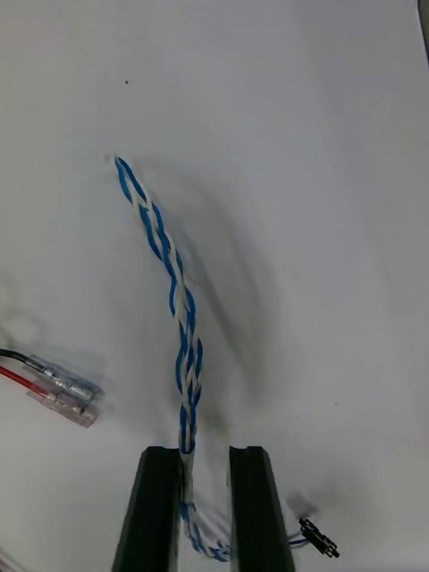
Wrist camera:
Q1. What's the depth to point (415, 299)? Answer in meters.
A1. 0.10

Q2. So how far away from us is point (122, 483) in this picture? Answer in meters.
A2. 0.12

Q3. closer to camera: point (79, 355) or point (408, 506)?
A3. point (79, 355)

Q4. How far away does point (192, 63) sit from the point where this was shot? Answer in meters.
A4. 0.08

